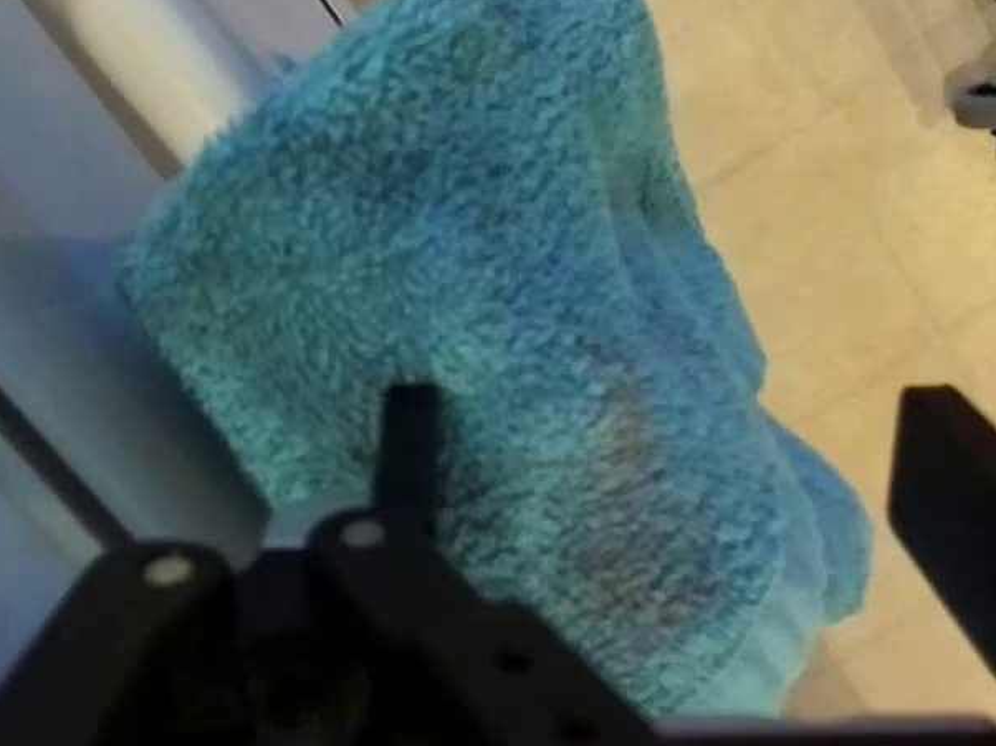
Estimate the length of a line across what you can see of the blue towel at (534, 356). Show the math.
Real size ≈ 11.2 cm
Opposite edges: (318, 53), (780, 700)
Size in the image = √((780 - 318)² + (700 - 53)²) = 795 px
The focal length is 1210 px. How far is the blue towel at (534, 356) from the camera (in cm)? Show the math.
Distance from the camera = focal length · real size / size in the image = 1210 · 11.2 / 795 = 17.0 cm
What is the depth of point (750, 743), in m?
0.094
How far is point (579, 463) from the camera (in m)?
0.161
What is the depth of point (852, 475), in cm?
101.0
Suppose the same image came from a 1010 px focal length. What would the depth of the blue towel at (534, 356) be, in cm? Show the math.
Distance from the camera = focal length · real size / size in the image = 1010 · 11.2 / 795 = 14.2 cm
